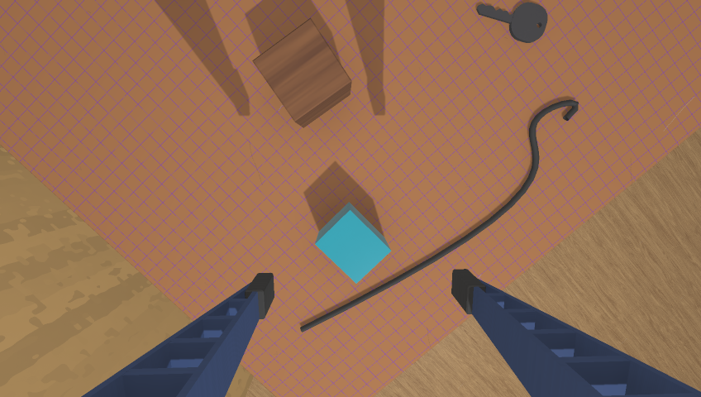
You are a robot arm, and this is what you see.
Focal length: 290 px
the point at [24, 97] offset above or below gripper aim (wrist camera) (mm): 107 up
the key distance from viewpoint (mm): 226
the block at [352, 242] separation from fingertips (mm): 68
